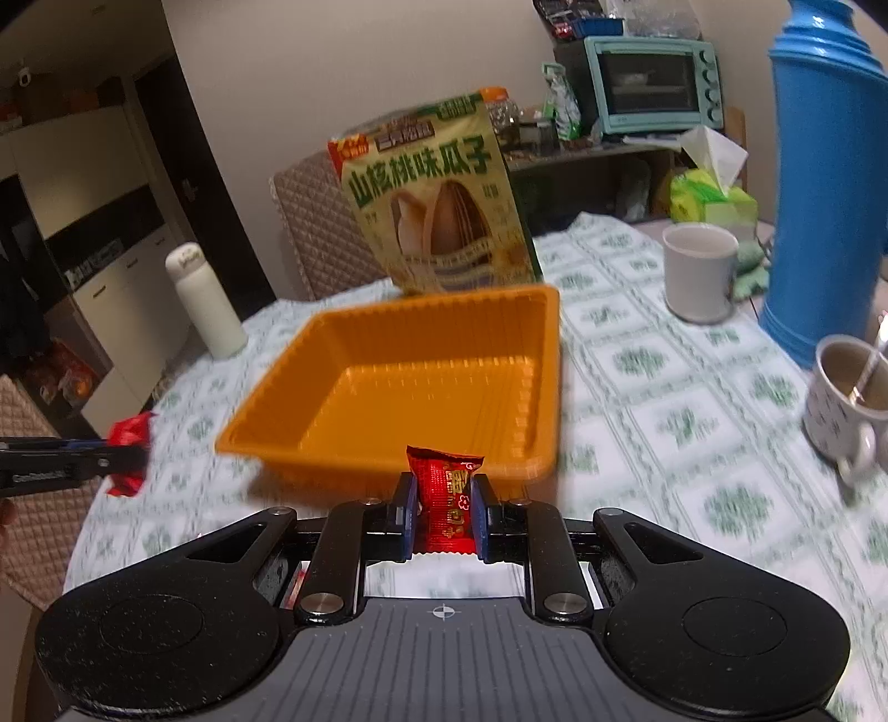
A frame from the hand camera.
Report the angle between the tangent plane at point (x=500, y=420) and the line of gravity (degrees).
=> 89 degrees.
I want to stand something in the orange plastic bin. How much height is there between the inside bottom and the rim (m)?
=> 0.066 metres.
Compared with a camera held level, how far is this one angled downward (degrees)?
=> 35 degrees.
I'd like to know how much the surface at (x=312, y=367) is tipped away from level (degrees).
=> 75 degrees.
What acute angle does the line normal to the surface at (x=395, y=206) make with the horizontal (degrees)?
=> 3 degrees.
